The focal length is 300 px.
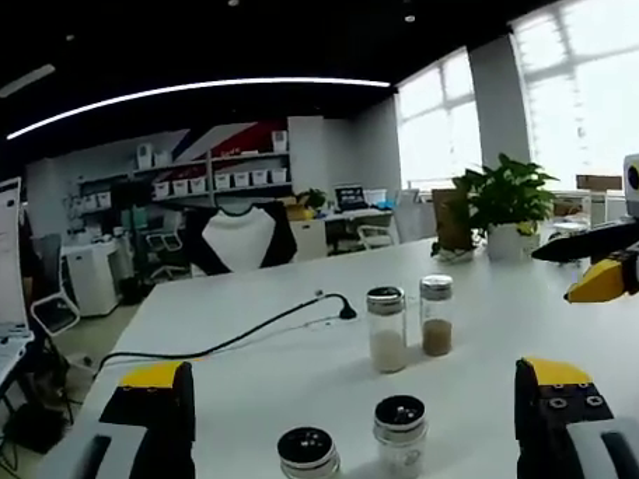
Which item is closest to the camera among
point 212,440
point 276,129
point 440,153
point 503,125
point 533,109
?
point 212,440

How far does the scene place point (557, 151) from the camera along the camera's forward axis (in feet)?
5.988

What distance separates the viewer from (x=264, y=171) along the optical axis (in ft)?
16.474

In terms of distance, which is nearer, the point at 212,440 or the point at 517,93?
the point at 212,440

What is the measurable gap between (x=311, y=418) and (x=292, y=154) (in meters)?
5.198

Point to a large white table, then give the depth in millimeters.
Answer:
(250, 363), 463 millimeters

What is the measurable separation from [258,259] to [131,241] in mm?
3457

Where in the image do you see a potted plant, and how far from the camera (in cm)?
[506, 205], 81.9 cm

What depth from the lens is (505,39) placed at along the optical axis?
6.369 ft

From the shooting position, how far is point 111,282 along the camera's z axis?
282.1 cm

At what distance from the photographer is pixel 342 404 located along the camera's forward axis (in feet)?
1.124

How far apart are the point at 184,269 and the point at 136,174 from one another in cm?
204.6

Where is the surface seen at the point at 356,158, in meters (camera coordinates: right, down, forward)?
(0.716, -1.597, 5.645)

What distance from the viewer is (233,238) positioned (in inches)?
47.49

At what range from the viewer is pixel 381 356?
1.300ft

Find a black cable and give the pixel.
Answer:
(236,336)

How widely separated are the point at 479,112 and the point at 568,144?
109.6 centimetres

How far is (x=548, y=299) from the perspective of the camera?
51.3 cm

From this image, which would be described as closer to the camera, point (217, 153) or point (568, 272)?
point (568, 272)

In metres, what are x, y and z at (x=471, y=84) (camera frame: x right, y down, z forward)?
(1.650, -1.748, 2.636)
